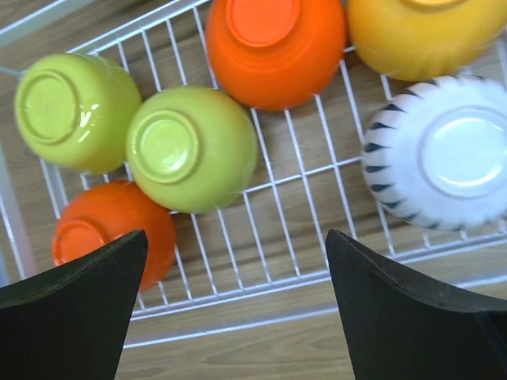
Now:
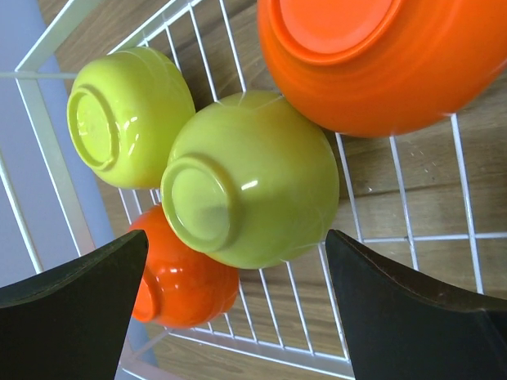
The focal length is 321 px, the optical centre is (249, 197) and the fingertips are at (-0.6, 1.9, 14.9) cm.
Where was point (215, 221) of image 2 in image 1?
[181, 157]
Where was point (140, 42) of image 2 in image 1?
[89, 52]
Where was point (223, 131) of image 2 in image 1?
[187, 98]
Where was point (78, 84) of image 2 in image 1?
[39, 69]
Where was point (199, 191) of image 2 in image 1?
[168, 137]
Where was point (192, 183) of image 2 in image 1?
[163, 131]
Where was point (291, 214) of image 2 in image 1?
[231, 162]
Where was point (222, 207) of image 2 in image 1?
[188, 146]
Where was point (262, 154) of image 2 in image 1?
[216, 114]
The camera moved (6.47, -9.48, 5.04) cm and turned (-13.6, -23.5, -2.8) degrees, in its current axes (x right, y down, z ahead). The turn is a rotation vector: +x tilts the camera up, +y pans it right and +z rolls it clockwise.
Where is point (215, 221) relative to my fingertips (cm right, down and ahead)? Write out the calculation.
Same point in image 1: (181, 157)
Lens distortion: small
Corrected for the turn = (181, 157) rotated by (13.6, 23.5, 2.8) degrees = (319, 74)
Disparity in y = 74 - 221 = -147 px
Pixels from centre = 74 - 197 = -123 px
Depth = (focal length × move down - pixels from centre × move ahead) / disparity = (321 × (-9.48) - (-123) × 5.04) / (-147) = (-3043.08 - (-619.92)) / (-147) = -2423.16 / (-147) = 16.5 cm
Right of the camera = (x - centre x) × depth / focal length = (215 - 249) × 16.5 / 321 = -1.7 cm
Down from the camera = (y - centre y) × depth / focal length = (221 - 197) × 16.5 / 321 = 1.2 cm
Offset = (right, down, depth) - fingertips = (-1.7, 1.2, 16.5) - (-0.6, 1.9, 14.9) = (-1.1, -0.7, 1.6) cm
If I closed now, would that point be between the fingertips? maybe
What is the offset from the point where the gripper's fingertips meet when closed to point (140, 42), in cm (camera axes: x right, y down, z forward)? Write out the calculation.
Same point in image 1: (89, 52)
Lens distortion: small
Corrected for the turn = (89, 52) rotated by (13.6, 23.5, 2.8) degrees = (230, -35)
Disparity in x = 230 - 140 = 90 px
Pixels from centre = 230 - 249 = -19 px
Depth = (focal length × move right - pixels from centre × move ahead) / disparity = (321 × 6.47 - (-19) × 5.04) / 90 = (2076.87 - (-95.76)) / 90 = 2172.63 / 90 = 24.1 cm
Right of the camera = (x - centre x) × depth / focal length = (140 - 249) × 24.1 / 321 = -8.2 cm
Down from the camera = (y - centre y) × depth / focal length = (42 - 197) × 24.1 / 321 = -11.6 cm
Offset = (right, down, depth) - fingertips = (-8.2, -11.6, 24.1) - (-0.6, 1.9, 14.9) = (-7.6, -13.5, 9.2) cm
If I closed now, would that point be between the fingertips? no
